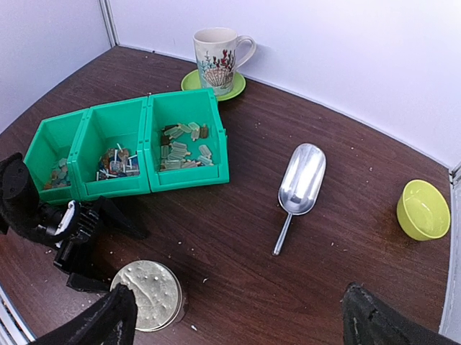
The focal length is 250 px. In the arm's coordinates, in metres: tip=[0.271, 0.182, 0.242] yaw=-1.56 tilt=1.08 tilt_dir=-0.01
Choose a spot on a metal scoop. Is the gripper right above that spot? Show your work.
Metal scoop: at (300, 187)
Where the gripper would land: (232, 323)
Offset right in the picture ≈ 0.099 m
Offset up in the picture ≈ 0.182 m
Picture right, in the arm's axes = (cos(yaw), sin(yaw)) = (cos(-1.56), sin(-1.56)) = (0.011, -1.000)
Picture up, in the arm's axes = (-sin(yaw), cos(yaw)) = (1.000, 0.011)
Move = offset right * picture right + offset up * picture up = 0.099 * (0.011, -1.000) + 0.182 * (1.000, 0.011) = (0.183, -0.097) m
Goal = tip + move = (0.271, 0.182) + (0.183, -0.097) = (0.454, 0.085) m
Length of the move = sqrt(0.183^2 + (-0.097)^2) = 0.207 m
Lined up (within 0.02 m)? 0.207 >= 0.02, so no
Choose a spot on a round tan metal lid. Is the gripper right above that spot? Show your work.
Round tan metal lid: at (154, 285)
Where the gripper would land: (232, 323)
Offset right in the picture ≈ -0.086 m
Offset up in the picture ≈ 0.035 m
Picture right, in the arm's axes = (cos(yaw), sin(yaw)) = (cos(-1.56), sin(-1.56)) = (0.011, -1.000)
Picture up, in the arm's axes = (-sin(yaw), cos(yaw)) = (1.000, 0.011)
Move = offset right * picture right + offset up * picture up = -0.086 * (0.011, -1.000) + 0.035 * (1.000, 0.011) = (0.034, 0.086) m
Goal = tip + move = (0.271, 0.182) + (0.034, 0.086) = (0.305, 0.268) m
Length of the move = sqrt(0.034^2 + 0.086^2) = 0.092 m
Lined up (within 0.02 m)? 0.092 >= 0.02, so no
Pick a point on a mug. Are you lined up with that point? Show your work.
Mug: at (217, 43)
Where the gripper would land: (232, 323)
Offset right in the picture ≈ -0.029 m
Offset up in the picture ≈ 0.439 m
Picture right, in the arm's axes = (cos(yaw), sin(yaw)) = (cos(-1.56), sin(-1.56)) = (0.011, -1.000)
Picture up, in the arm's axes = (-sin(yaw), cos(yaw)) = (1.000, 0.011)
Move = offset right * picture right + offset up * picture up = -0.029 * (0.011, -1.000) + 0.439 * (1.000, 0.011) = (0.439, 0.034) m
Goal = tip + move = (0.271, 0.182) + (0.439, 0.034) = (0.710, 0.216) m
Length of the move = sqrt(0.439^2 + 0.034^2) = 0.440 m
Lined up (within 0.02 m)? 0.440 >= 0.02, so no
